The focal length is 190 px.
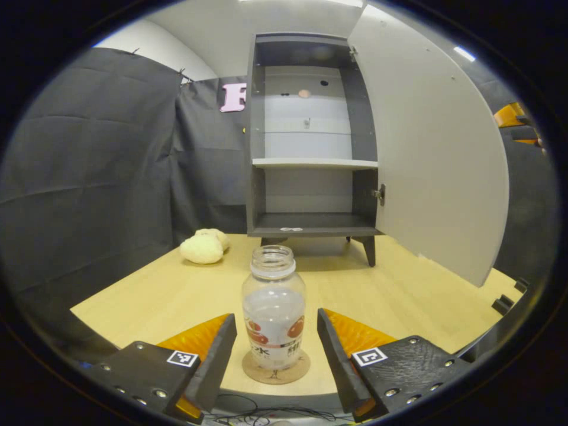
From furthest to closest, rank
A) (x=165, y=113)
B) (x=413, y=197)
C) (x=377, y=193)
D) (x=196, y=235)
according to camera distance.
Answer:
(x=165, y=113) > (x=196, y=235) > (x=377, y=193) > (x=413, y=197)

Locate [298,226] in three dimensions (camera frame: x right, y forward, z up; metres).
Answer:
(0.044, 0.569, -0.048)

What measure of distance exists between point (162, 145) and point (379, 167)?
1318 mm

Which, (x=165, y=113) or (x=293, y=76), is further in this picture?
(x=165, y=113)

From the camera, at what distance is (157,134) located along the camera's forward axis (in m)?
0.99

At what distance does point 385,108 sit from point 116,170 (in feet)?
4.02

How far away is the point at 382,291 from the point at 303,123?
2.562ft

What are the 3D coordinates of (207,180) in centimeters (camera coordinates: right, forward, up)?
(-51.4, 119.6, 25.2)

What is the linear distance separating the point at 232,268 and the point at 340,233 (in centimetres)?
36.2

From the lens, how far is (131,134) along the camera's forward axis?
2.493 ft

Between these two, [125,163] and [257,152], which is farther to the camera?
[125,163]

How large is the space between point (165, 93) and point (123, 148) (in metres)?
0.68

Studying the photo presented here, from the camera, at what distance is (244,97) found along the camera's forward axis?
48.24 inches

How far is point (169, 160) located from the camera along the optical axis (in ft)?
3.73

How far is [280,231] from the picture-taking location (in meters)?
0.53

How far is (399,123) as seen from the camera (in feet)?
1.13

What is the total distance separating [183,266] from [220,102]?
1400mm

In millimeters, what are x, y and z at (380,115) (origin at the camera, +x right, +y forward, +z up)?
(285, 431, 319)

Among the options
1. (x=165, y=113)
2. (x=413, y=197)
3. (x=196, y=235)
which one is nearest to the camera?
(x=413, y=197)

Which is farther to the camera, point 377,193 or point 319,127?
point 319,127

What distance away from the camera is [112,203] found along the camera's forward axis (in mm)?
684

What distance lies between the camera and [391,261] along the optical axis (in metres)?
0.59

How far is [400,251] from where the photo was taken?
67.5cm
